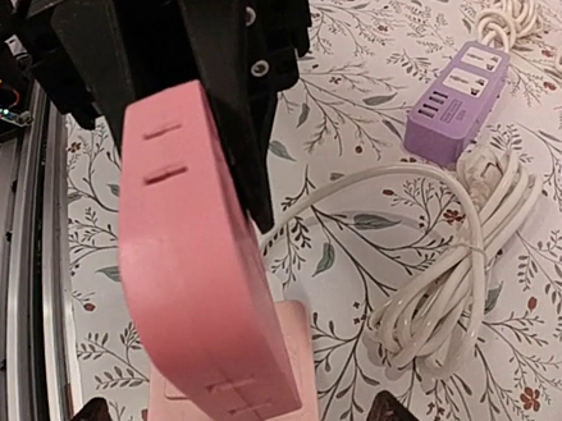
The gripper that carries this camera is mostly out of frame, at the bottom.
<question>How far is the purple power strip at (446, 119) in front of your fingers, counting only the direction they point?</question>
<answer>Roughly 232 millimeters</answer>
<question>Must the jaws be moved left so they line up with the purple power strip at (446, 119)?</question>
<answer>No</answer>
